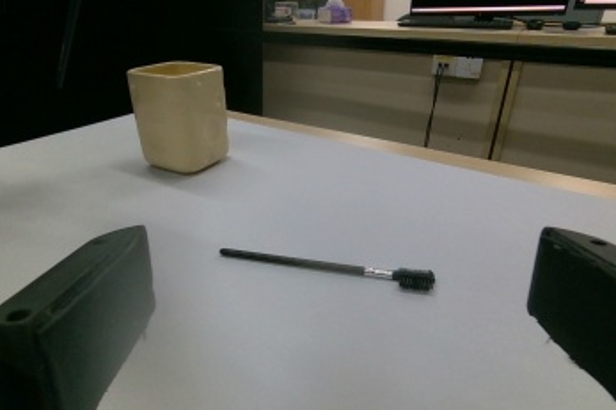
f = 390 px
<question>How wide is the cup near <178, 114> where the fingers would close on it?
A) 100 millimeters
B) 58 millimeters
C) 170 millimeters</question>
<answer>A</answer>
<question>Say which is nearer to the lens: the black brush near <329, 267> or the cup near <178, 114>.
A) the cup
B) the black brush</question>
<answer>B</answer>
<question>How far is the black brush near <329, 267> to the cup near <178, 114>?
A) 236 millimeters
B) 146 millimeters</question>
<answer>A</answer>
